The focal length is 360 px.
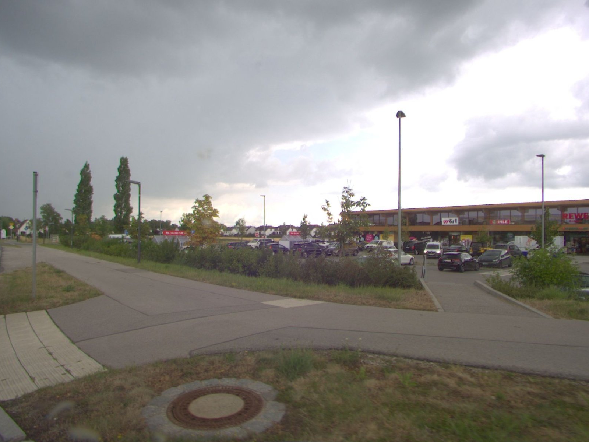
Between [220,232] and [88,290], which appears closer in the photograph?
[88,290]

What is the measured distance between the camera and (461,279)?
23.1 meters

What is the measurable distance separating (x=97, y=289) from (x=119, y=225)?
72.6m

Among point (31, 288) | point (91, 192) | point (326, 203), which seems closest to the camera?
point (31, 288)

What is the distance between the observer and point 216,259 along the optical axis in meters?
18.0

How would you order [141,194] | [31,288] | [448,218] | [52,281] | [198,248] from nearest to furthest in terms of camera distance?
[31,288]
[52,281]
[141,194]
[198,248]
[448,218]

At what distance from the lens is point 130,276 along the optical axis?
12.4 m

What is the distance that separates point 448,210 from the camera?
73894 mm

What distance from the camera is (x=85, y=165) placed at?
71.2m

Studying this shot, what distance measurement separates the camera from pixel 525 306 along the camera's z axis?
7646 mm

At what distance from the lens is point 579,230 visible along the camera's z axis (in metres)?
51.2

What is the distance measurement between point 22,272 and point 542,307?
16097mm

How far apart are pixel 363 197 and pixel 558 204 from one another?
58.0m

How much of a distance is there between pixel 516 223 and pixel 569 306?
67365 mm

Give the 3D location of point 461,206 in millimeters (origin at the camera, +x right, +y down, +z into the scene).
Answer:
(32399, -2722, 70361)

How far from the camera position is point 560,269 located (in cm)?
1125

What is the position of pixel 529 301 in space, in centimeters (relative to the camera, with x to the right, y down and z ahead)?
(531, 174, 818)

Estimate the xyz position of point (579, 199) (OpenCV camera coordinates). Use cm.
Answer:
(4410, -313, 5629)

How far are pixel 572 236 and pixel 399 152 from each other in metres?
53.3

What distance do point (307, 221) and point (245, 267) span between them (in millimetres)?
30443

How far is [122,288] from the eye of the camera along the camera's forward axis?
935 centimetres

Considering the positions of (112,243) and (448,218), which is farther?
(448,218)

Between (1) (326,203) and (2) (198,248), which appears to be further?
(2) (198,248)
